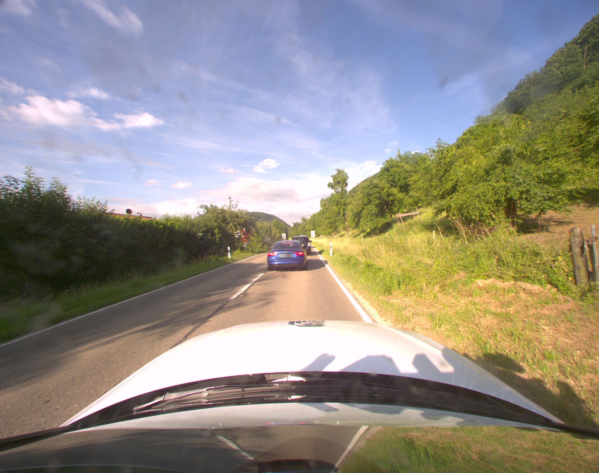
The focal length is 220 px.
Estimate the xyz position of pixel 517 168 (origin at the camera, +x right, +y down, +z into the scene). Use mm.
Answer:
(9220, -2843, 9689)

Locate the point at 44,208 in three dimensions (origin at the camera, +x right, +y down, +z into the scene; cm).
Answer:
(-943, -95, 815)

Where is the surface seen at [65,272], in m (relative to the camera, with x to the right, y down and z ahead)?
(-9.37, 1.43, 8.80)

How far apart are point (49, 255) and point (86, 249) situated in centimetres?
160

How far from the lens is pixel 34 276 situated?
8.11 m

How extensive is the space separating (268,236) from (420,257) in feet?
138

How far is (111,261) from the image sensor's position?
1136 centimetres

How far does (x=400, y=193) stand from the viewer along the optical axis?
2598cm

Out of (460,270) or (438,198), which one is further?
(438,198)

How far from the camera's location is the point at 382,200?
27.0 metres

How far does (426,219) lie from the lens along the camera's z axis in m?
20.4

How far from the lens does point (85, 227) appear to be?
30.7ft

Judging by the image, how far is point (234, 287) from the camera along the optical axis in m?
6.92

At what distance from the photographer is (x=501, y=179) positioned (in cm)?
928

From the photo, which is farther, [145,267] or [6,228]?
[145,267]

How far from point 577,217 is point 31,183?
77.3 feet

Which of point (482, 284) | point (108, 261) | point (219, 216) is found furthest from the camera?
point (219, 216)

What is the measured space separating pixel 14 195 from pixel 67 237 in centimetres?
183

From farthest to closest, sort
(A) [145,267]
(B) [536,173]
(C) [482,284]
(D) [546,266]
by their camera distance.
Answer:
(A) [145,267], (B) [536,173], (C) [482,284], (D) [546,266]

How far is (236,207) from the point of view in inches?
1176

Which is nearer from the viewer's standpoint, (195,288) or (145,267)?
(195,288)

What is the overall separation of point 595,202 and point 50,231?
24680mm

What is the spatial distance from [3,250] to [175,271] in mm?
5645
